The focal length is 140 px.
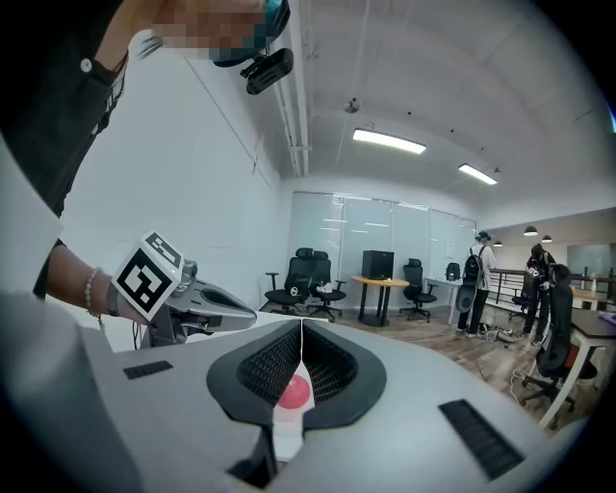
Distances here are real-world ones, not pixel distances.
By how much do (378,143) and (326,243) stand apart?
239.5cm

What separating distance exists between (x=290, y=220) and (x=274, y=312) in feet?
5.72

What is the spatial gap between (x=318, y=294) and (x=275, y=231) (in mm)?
1462

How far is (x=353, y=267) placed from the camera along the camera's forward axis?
279.6 cm

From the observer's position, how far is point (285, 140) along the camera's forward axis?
2.44 metres

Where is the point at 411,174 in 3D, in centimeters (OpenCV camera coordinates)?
(244.8, -167.9, 276.3)

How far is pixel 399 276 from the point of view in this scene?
2721 mm

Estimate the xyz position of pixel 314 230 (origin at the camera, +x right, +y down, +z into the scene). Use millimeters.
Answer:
(152, -318, 2867)

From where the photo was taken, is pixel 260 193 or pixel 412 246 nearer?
pixel 260 193

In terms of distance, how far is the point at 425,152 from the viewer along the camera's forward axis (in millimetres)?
2311

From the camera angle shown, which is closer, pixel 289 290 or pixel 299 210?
pixel 289 290

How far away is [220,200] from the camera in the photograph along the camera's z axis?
1095 mm

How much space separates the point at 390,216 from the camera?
2.79 metres

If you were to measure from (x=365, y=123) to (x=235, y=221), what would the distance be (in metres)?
2.72

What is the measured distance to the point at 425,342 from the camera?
1.43 meters

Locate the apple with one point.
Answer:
(292, 391)

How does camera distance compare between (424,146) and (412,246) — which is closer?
(424,146)

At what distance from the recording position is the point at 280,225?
2883 mm
